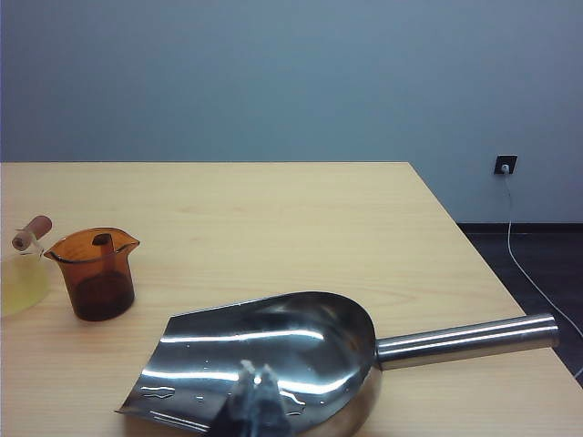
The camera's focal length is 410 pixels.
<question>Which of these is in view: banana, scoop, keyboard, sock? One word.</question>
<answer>Scoop</answer>
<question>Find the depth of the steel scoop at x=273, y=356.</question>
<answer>Its depth is about 0.29 meters.</answer>
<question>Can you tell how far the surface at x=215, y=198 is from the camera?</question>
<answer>I'd estimate 0.59 meters.</answer>
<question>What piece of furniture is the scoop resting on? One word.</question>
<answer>Table</answer>
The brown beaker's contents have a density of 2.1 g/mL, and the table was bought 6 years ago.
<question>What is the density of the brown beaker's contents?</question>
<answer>The density of the brown beaker's contents is 2.1 g/mL.</answer>
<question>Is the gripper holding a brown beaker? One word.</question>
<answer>No</answer>
